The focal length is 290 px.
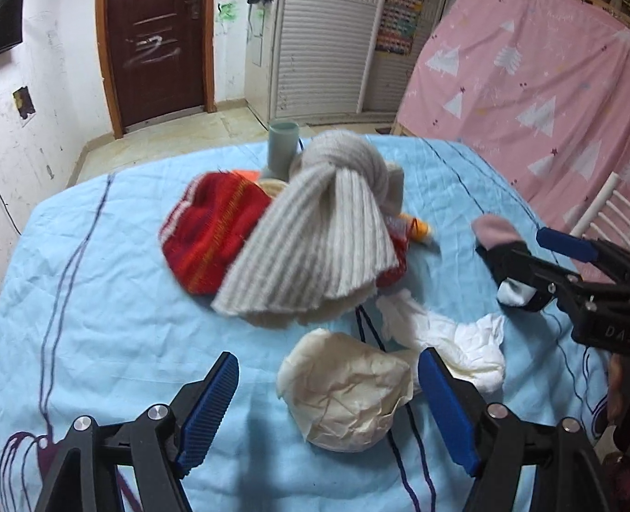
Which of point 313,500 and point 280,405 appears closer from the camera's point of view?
point 313,500

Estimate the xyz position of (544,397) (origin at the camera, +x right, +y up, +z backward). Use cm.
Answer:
(15.7, -9.3, -12.8)

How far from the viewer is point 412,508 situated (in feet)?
0.291

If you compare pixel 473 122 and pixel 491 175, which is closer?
pixel 491 175

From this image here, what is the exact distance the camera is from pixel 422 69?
4.334ft

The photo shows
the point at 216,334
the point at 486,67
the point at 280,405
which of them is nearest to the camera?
the point at 280,405

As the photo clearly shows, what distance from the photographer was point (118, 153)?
5.426 ft

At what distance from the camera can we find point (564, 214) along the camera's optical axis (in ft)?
2.876

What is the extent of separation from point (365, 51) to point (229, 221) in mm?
2174

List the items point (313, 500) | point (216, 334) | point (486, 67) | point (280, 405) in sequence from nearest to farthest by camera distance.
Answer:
point (313, 500)
point (280, 405)
point (216, 334)
point (486, 67)

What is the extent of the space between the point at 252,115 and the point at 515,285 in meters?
2.344

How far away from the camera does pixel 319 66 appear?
165.5cm

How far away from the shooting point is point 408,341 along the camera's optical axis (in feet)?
0.453

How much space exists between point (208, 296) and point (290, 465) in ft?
0.341

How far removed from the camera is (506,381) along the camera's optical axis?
0.447 feet

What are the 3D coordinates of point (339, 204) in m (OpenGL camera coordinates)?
(0.010, 0.022, -0.121)

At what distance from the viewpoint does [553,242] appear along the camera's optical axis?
171 mm

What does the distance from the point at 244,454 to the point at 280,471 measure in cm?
1.9

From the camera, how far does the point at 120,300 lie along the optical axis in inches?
5.88

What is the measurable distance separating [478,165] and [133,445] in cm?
42.2

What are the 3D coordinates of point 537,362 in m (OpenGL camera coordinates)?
(0.159, -0.073, -0.146)

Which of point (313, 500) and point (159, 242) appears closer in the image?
point (313, 500)

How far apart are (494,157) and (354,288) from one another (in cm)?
145.6
